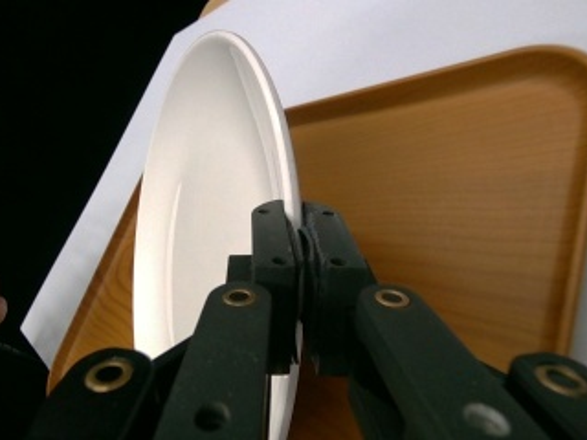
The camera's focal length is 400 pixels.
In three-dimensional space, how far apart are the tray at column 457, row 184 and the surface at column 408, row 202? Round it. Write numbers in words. two centimetres
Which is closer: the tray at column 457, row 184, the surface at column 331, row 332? the surface at column 331, row 332
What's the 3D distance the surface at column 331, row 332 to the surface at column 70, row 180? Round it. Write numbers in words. one hundred twenty-three centimetres
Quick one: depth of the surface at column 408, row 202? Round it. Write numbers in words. nineteen centimetres
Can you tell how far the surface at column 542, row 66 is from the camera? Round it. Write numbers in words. seventeen centimetres
